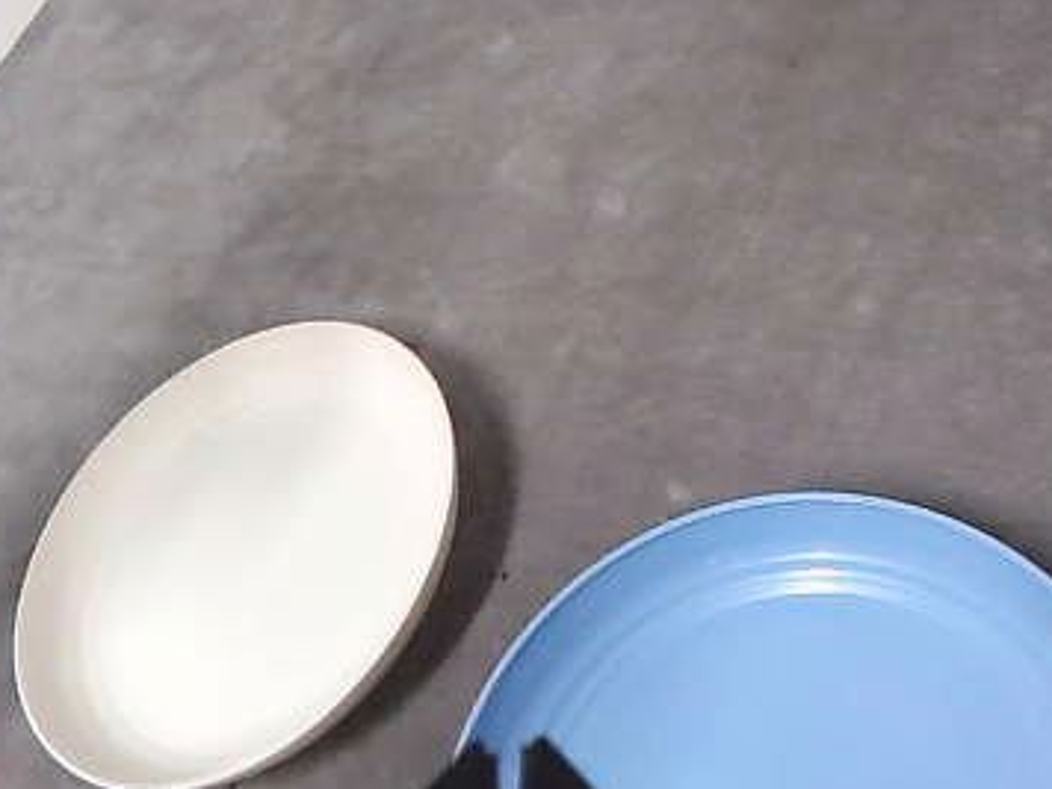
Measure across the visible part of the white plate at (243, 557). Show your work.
Actual size: about 19.8 cm
Opposite edges: (47, 753), (429, 371)
Size in pixels = sqrt((429 - 47)^2 + (753 - 371)^2) = 540 px
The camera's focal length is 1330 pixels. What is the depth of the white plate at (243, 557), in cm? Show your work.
Distance from the camera = focal length * actual size / size in pixels = 1330 * 19.8 / 540 = 48.8 cm
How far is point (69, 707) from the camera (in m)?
0.506
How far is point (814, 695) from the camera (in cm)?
38.6
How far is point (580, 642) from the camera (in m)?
0.416
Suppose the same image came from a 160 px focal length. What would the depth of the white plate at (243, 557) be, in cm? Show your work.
Distance from the camera = focal length * actual size / size in pixels = 160 * 19.8 / 540 = 5.9 cm
